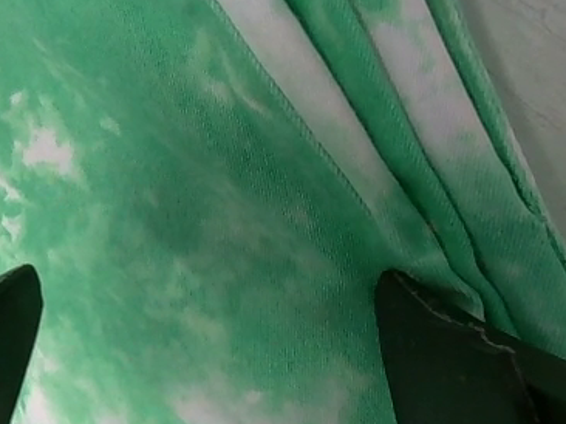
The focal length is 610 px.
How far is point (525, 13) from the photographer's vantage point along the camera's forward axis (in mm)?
130

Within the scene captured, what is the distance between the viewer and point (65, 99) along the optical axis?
172mm

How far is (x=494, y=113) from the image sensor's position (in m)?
0.13

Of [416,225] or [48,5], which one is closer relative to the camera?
[416,225]

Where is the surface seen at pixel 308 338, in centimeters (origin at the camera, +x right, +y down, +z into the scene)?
(0.7, 3.4, 16.3)

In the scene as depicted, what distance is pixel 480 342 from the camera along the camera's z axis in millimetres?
102

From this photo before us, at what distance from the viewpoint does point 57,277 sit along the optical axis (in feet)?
0.63

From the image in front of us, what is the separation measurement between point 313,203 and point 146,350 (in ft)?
0.25

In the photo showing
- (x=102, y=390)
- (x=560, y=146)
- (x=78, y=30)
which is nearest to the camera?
(x=560, y=146)

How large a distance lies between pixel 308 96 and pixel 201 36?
3.2cm

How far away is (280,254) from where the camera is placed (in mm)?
160

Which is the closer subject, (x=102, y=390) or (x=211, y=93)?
(x=211, y=93)

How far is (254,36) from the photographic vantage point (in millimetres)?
144

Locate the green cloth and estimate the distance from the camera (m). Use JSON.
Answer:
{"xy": [201, 240], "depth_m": 0.168}

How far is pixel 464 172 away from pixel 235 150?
0.06 metres

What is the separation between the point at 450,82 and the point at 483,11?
17mm

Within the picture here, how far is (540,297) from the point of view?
0.14m

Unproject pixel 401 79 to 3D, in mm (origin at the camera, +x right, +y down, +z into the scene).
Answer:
(26, -29, 137)
